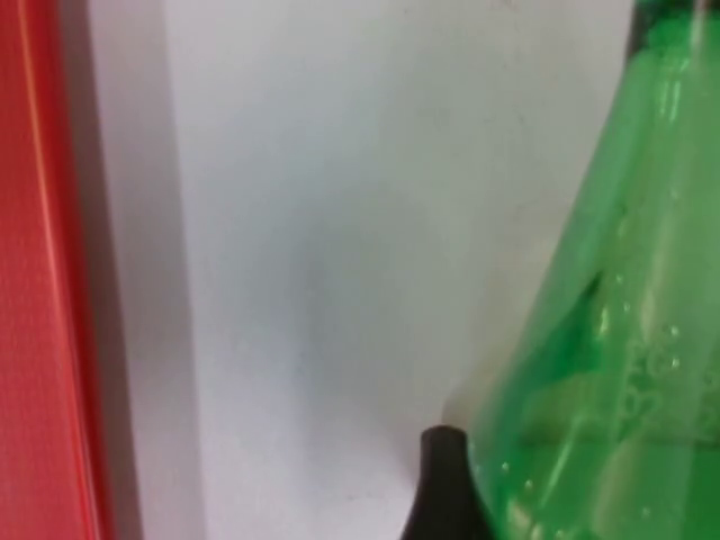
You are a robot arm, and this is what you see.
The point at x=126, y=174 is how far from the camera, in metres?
0.098 m
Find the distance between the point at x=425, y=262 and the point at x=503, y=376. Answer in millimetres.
20 mm
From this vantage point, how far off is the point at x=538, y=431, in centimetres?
10.1 cm
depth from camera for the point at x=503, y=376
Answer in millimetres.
101 mm
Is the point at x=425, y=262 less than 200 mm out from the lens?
yes
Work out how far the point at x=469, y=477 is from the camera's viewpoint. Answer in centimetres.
9.4 cm
